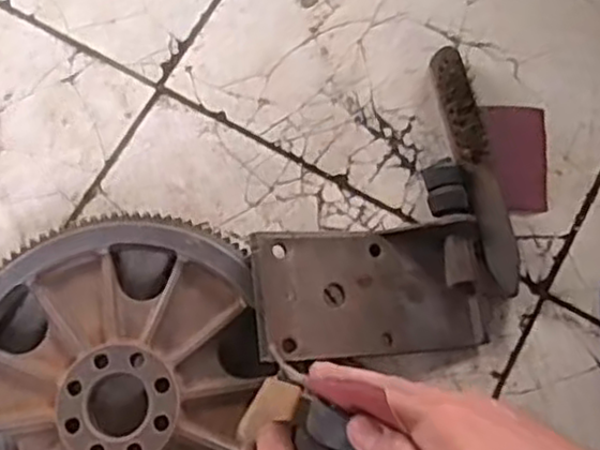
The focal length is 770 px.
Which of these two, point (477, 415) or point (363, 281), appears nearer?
point (477, 415)

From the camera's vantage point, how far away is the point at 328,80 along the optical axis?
744 mm

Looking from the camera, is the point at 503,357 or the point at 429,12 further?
the point at 429,12

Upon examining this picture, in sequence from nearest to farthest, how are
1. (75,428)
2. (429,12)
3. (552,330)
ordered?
1. (75,428)
2. (552,330)
3. (429,12)

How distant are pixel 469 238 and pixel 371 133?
0.453 ft

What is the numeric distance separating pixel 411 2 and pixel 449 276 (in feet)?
0.92

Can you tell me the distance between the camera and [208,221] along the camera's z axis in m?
0.71

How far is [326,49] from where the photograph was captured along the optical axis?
2.471ft

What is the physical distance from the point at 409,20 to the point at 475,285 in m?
0.27

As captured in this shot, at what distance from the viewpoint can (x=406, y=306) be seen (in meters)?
0.67

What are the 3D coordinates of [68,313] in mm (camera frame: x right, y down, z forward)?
(-196, 75, 651)

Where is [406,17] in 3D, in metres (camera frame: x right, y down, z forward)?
(0.103, -0.200, 0.745)

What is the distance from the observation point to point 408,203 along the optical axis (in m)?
0.71

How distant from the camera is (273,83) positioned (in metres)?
0.75

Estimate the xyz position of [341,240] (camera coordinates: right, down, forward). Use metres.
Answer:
(0.035, 0.013, 0.664)

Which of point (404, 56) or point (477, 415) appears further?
point (404, 56)

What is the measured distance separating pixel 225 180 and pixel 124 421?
23.7 cm

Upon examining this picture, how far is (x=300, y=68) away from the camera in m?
0.75

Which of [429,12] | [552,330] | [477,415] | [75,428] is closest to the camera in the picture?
[477,415]

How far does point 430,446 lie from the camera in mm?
331

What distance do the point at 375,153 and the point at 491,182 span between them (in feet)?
0.36

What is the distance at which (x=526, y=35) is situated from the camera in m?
0.75

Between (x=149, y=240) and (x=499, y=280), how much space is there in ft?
1.00
